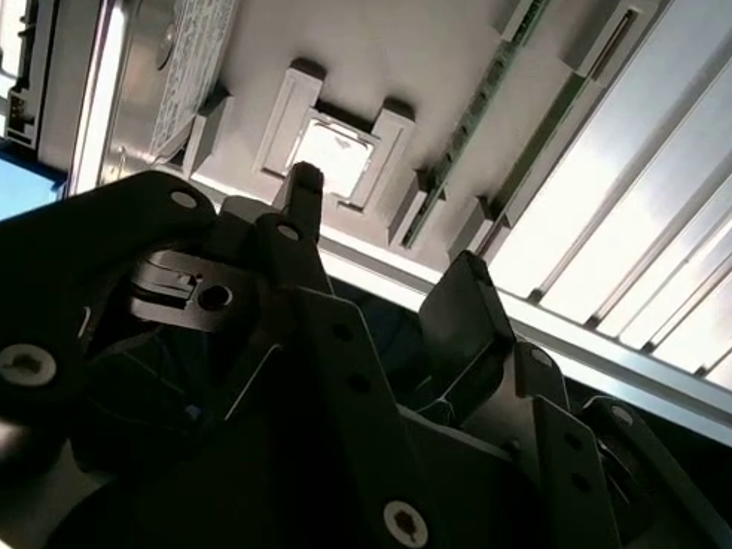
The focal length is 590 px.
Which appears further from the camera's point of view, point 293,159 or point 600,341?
point 600,341

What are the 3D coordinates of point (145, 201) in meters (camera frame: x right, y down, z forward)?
(-0.038, -0.013, 0.099)

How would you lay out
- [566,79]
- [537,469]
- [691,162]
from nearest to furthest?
1. [537,469]
2. [566,79]
3. [691,162]

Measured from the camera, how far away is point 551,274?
34.0cm

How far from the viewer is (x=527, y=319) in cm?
35.7

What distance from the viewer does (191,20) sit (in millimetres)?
186

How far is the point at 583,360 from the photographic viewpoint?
1.220ft

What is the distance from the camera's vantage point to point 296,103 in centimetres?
27.9

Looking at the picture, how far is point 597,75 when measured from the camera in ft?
0.846

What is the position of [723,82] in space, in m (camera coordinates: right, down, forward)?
(0.167, -0.090, 0.284)

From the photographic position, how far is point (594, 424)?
0.119 m

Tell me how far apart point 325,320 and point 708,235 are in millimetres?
302

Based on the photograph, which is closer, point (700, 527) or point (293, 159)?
point (700, 527)

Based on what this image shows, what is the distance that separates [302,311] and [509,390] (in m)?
0.047

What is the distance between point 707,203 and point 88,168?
298 millimetres

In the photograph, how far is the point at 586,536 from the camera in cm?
7.6

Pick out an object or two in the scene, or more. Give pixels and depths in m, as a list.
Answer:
- disk (192,52): 0.205 m

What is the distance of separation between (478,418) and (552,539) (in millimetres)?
41
